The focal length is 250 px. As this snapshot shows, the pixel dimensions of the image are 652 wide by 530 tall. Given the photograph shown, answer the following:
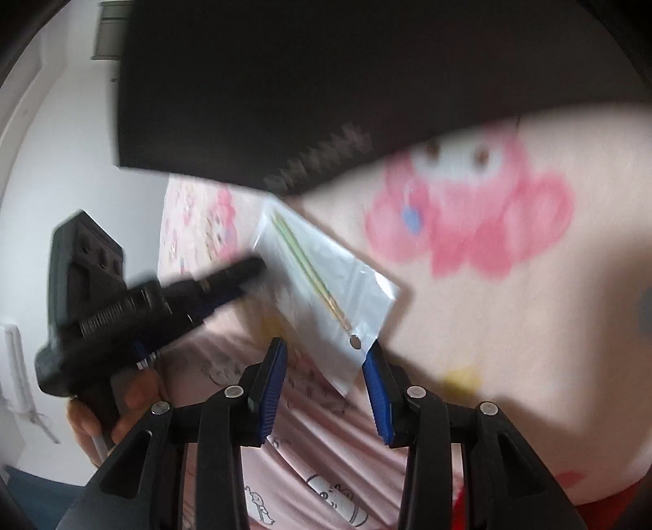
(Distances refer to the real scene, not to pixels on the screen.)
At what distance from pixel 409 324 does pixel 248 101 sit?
0.105 meters

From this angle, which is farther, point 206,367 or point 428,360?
point 206,367

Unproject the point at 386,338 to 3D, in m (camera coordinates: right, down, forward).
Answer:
(0.029, 0.027, 0.110)

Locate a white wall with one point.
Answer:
[61,143]

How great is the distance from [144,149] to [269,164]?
0.191 ft

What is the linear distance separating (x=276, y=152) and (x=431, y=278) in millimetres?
82

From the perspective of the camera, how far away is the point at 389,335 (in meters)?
0.109

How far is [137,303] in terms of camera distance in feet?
0.303

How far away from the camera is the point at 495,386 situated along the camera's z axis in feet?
0.243

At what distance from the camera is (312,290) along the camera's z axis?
139 mm

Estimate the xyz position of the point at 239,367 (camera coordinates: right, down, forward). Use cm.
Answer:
(-5.9, 6.2, 16.4)

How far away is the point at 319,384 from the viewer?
0.463 ft

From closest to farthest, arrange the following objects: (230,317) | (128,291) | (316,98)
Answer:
(316,98) < (128,291) < (230,317)

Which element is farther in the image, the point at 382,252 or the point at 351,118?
the point at 382,252

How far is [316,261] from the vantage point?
13.6 centimetres

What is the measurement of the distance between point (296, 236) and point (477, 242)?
0.325 feet

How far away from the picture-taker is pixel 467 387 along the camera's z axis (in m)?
0.083

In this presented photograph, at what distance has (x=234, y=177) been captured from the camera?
0.113m
